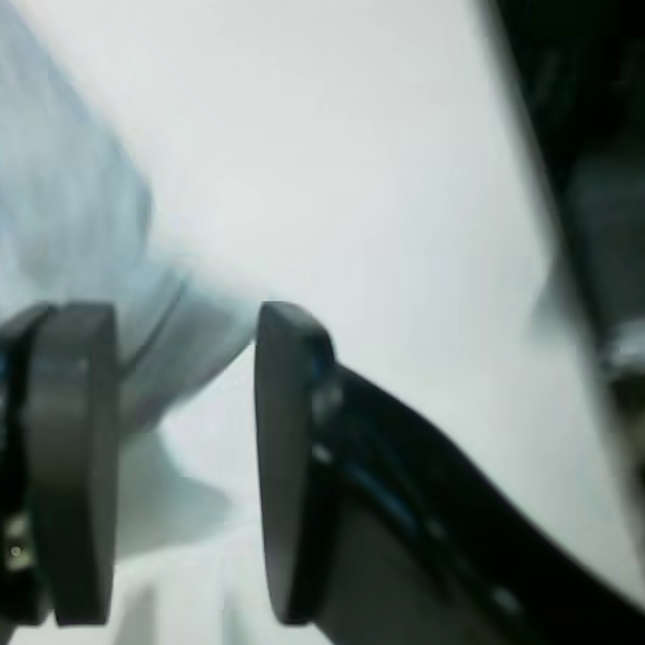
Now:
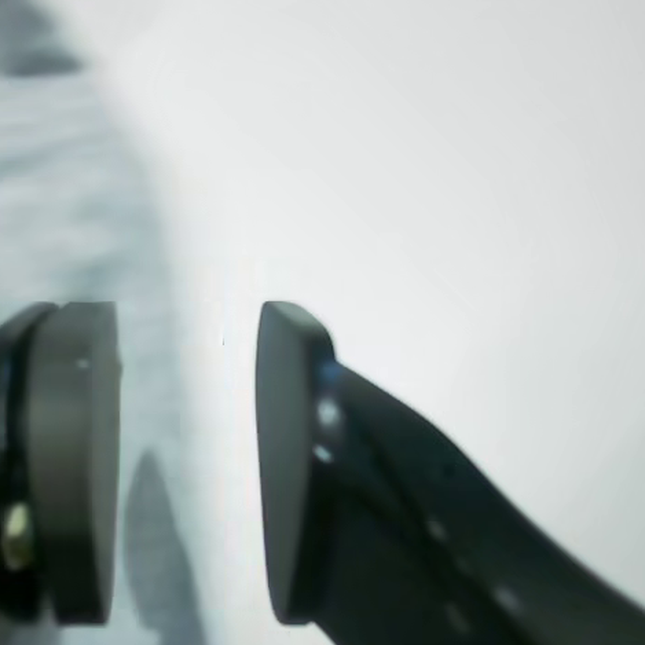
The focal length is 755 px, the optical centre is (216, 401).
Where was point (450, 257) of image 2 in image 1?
out of view
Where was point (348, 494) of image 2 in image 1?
on the gripper
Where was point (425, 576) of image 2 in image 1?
on the gripper
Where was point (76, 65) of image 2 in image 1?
out of view
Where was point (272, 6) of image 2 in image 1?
out of view
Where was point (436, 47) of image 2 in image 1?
out of view
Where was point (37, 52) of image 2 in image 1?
out of view
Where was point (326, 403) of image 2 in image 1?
on the gripper
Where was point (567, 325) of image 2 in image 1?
out of view
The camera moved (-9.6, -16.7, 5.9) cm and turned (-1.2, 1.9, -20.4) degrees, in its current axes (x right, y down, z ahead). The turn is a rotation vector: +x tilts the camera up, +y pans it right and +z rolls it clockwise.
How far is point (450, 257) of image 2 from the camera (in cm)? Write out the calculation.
In image 1: out of view, so can't triangulate
Depth by eye ≈ 24.6 cm
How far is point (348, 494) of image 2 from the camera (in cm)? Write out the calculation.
In image 1: it moves with the camera, so can't triangulate
Depth by eye ≈ 8.3 cm
